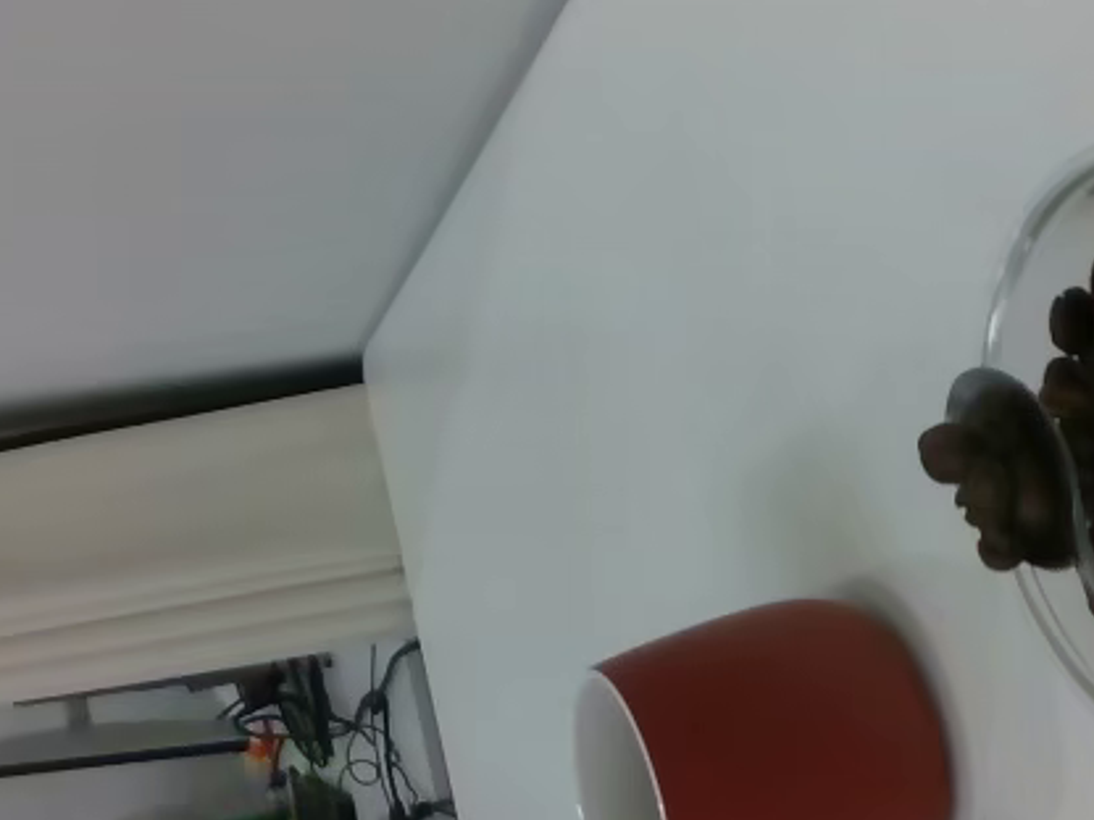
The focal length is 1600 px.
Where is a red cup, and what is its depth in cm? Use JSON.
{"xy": [758, 747], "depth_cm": 42.0}
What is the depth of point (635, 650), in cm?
44.9
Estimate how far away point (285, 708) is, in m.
2.106
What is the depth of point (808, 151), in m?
0.463
